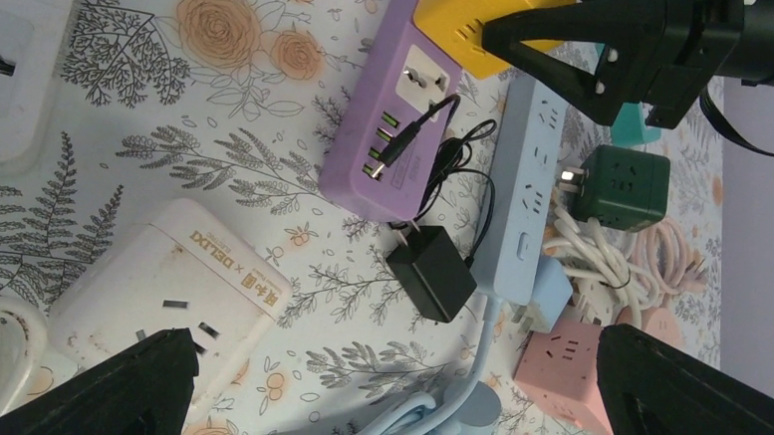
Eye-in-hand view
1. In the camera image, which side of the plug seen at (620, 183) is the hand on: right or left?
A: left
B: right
A: left
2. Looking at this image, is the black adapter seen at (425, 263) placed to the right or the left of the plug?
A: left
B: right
A: left
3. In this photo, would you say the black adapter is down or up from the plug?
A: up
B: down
B: down
